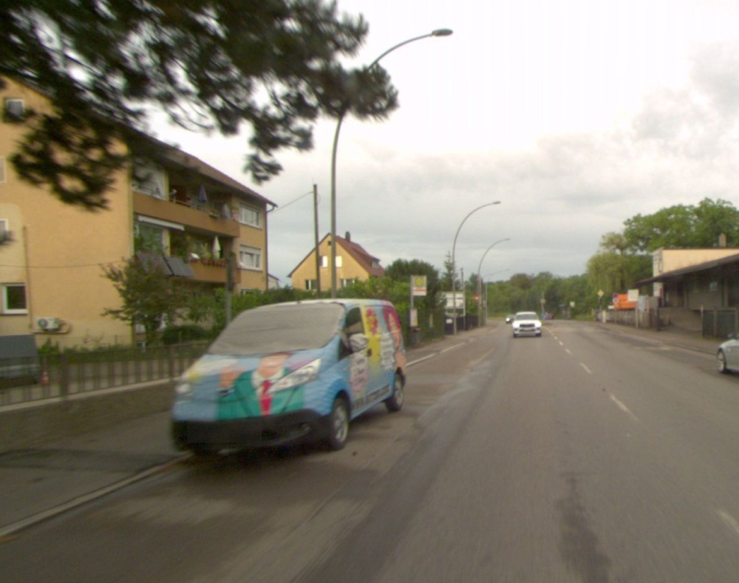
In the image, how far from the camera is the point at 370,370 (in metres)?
8.32

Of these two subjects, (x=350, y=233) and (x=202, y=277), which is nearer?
(x=202, y=277)

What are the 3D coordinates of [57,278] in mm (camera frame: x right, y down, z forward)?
(-12475, -463, 29311)

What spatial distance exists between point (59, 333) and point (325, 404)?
25.4 metres

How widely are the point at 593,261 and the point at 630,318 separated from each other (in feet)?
79.9

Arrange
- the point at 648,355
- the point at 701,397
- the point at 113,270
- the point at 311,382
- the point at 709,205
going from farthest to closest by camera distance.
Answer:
the point at 709,205 → the point at 113,270 → the point at 648,355 → the point at 701,397 → the point at 311,382

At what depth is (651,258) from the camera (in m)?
69.4

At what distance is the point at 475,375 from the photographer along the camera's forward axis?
49.1 ft

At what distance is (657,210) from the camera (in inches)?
2545

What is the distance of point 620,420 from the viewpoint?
25.6ft

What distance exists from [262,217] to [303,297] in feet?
36.0

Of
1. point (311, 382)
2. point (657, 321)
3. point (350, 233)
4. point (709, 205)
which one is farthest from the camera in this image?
point (350, 233)

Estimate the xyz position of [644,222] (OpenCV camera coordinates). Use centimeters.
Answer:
(3580, -937, 6912)

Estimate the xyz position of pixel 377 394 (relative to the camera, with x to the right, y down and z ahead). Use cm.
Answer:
(20, 151, 862)

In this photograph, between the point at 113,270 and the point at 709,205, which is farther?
the point at 709,205

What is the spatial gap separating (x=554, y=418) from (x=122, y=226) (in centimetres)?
2427

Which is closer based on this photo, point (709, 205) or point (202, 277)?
point (202, 277)

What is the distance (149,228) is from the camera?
31408mm

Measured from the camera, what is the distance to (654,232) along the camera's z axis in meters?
66.5

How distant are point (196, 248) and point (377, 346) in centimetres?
2632

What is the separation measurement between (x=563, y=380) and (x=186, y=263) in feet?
77.8

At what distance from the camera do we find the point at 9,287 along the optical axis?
3002cm

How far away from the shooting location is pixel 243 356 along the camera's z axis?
7.43 metres
